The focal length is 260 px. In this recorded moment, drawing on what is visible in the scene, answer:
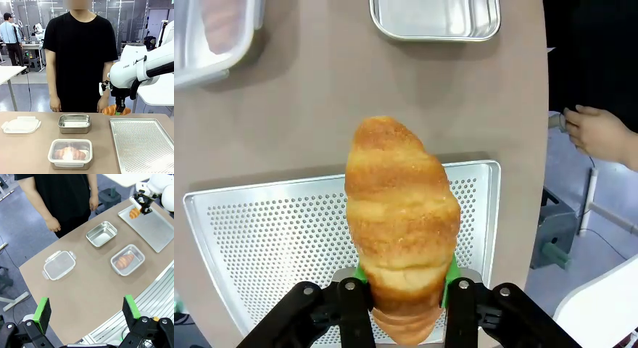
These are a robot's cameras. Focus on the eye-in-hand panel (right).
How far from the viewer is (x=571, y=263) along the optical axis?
2.785 ft

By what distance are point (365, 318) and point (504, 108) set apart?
291 millimetres

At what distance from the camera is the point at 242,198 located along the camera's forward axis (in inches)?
10.60

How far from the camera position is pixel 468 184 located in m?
0.32

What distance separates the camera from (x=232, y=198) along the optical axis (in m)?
0.27

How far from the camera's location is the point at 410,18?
0.822 ft

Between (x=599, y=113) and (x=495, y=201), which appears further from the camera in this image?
(x=599, y=113)

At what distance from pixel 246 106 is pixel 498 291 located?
29.0 centimetres

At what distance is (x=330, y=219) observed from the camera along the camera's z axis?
300 millimetres

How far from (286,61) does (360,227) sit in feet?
0.74

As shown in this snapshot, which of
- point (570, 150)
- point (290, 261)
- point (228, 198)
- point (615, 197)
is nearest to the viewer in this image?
point (228, 198)

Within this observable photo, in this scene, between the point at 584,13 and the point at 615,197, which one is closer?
the point at 584,13

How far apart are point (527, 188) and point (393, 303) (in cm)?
29.7

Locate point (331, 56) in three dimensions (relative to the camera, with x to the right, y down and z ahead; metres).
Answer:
(-0.079, -0.130, 0.249)

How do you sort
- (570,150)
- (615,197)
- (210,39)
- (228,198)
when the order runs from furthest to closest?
1. (615,197)
2. (570,150)
3. (228,198)
4. (210,39)

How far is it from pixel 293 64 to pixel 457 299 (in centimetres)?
26.5

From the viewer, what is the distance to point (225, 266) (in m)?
0.29

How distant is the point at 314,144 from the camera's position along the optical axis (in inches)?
10.71

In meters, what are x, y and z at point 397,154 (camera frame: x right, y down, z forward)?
(-0.004, -0.010, 0.104)

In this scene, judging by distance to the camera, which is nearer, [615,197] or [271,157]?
[271,157]

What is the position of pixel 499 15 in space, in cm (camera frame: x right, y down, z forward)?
(9.2, -16.2, 21.3)

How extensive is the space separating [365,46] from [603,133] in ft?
1.31

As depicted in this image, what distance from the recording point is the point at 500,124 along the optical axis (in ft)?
1.00
